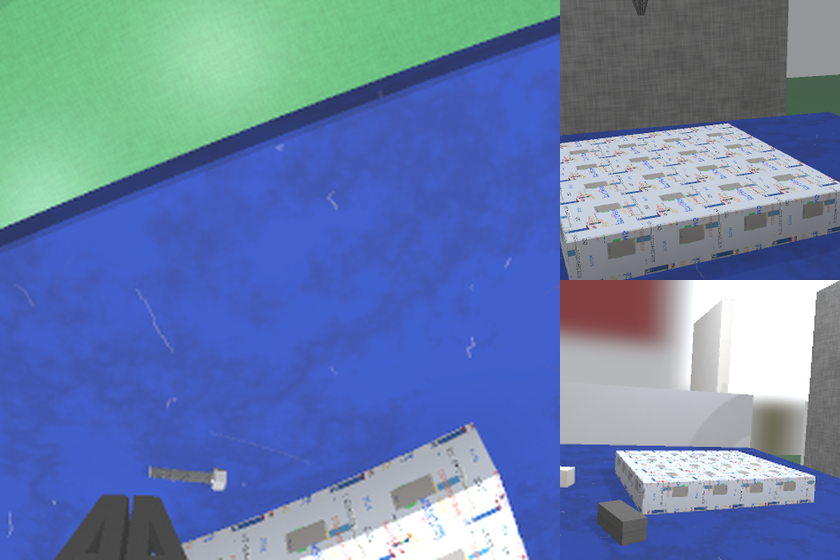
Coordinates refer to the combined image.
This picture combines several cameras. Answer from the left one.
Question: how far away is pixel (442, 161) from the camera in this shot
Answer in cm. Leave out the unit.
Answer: 26.7

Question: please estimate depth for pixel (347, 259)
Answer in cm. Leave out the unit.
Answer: 28.2

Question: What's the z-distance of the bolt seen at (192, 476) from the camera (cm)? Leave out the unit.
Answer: 31.7

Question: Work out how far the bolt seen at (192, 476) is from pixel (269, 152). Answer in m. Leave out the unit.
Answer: 0.156

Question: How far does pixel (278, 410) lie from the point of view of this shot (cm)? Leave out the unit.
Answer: 31.2

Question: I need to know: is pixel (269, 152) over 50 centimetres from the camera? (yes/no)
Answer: No.

